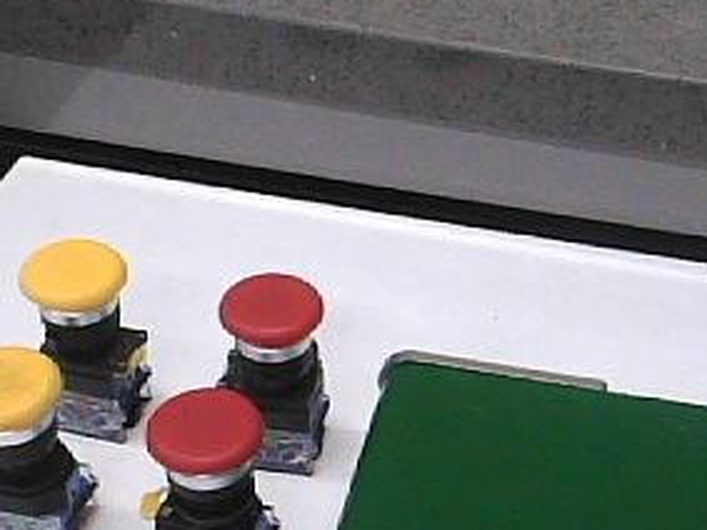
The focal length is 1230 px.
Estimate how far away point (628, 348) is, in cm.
55.9
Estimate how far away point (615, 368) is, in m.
0.549
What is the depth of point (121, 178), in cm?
62.9
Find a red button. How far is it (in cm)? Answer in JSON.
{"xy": [268, 311], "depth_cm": 44.4}
